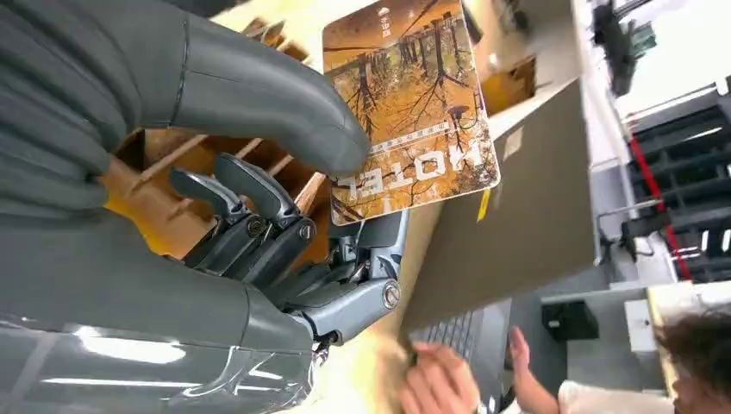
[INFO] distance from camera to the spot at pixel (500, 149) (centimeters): 57.5
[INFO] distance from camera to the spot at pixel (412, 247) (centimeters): 53.2
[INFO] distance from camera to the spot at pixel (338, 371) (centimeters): 37.1
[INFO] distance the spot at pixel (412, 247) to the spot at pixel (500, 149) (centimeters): 20.9
